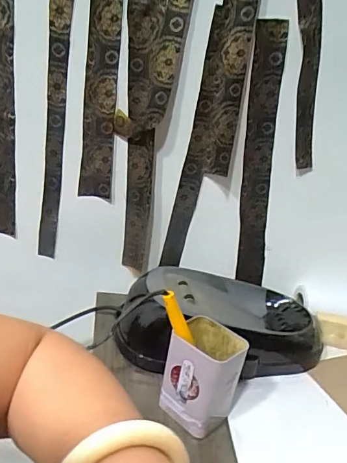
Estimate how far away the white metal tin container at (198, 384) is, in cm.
51.5
